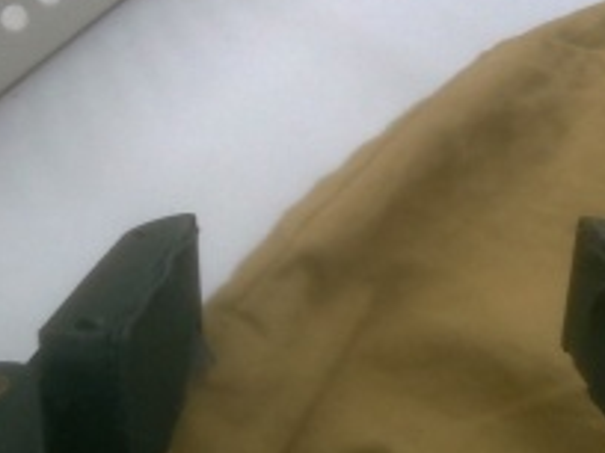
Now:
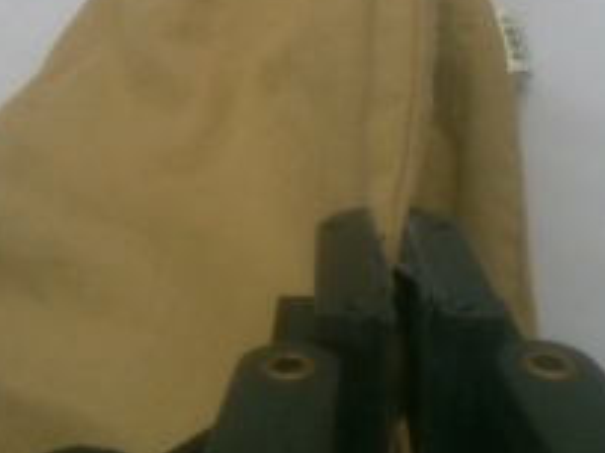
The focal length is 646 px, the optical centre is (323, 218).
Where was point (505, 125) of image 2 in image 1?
out of view
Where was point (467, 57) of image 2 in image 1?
out of view
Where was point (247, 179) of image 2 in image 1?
out of view
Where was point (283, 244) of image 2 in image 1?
out of view
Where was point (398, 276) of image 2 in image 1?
on the gripper
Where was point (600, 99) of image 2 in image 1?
out of view
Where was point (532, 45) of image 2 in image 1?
out of view
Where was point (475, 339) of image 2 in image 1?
on the gripper
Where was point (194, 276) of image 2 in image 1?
out of view
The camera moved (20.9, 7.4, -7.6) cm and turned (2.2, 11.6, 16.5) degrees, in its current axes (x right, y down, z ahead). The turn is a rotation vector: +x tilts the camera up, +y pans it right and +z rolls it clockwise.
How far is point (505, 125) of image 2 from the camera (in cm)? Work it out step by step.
Same point in image 1: out of view, so can't triangulate
Estimated depth ≈ 19.7 cm
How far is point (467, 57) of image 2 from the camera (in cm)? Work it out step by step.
Same point in image 1: out of view, so can't triangulate
Estimated depth ≈ 20.3 cm
